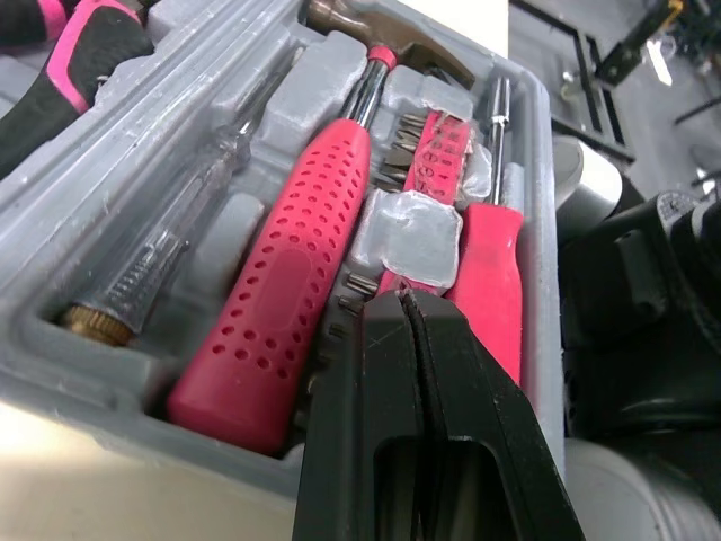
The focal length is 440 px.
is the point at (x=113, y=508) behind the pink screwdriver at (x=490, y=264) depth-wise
no
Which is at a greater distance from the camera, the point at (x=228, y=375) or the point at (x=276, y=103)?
the point at (x=276, y=103)
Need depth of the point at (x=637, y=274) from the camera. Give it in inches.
8.7 inches
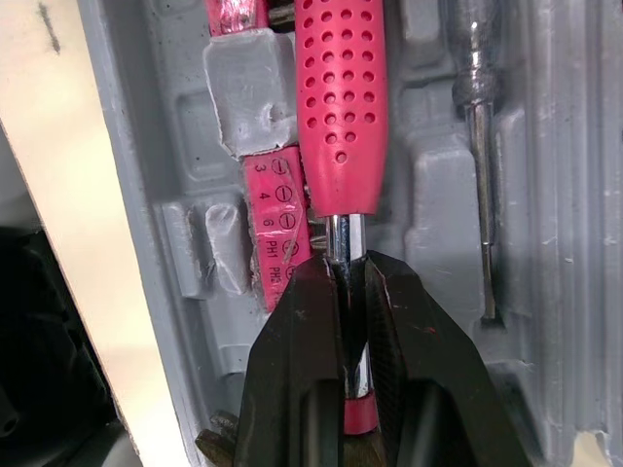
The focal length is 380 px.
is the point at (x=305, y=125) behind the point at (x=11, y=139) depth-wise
no
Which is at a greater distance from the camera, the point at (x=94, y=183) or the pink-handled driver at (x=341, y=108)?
the point at (x=94, y=183)
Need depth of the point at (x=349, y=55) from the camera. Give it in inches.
3.5 inches
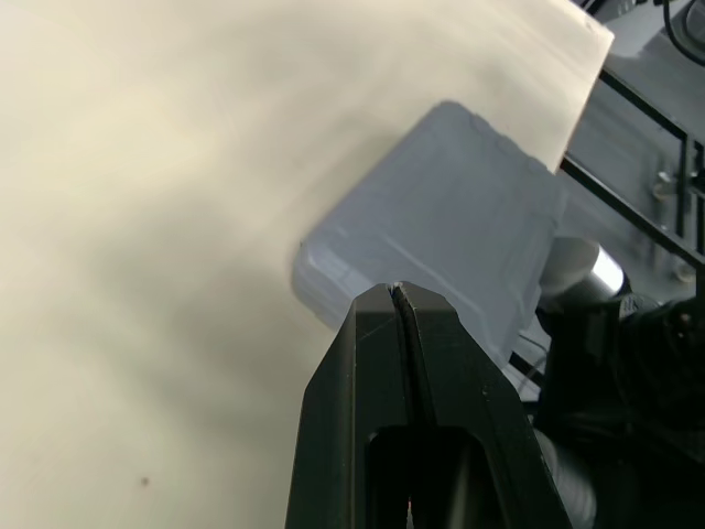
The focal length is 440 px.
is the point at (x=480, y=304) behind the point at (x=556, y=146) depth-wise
no
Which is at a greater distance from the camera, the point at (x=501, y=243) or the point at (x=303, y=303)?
the point at (x=501, y=243)
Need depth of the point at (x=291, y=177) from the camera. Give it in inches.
10.2 inches
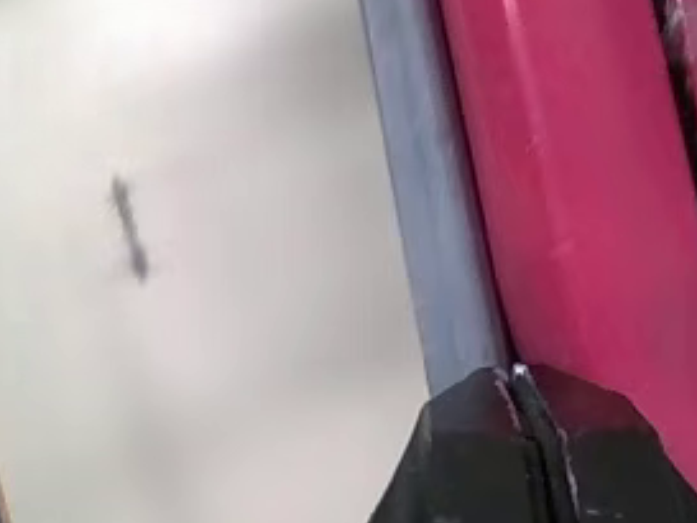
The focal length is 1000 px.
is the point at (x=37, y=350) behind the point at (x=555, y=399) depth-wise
yes
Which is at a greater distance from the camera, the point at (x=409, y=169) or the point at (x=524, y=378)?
the point at (x=409, y=169)
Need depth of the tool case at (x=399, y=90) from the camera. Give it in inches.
4.6 inches
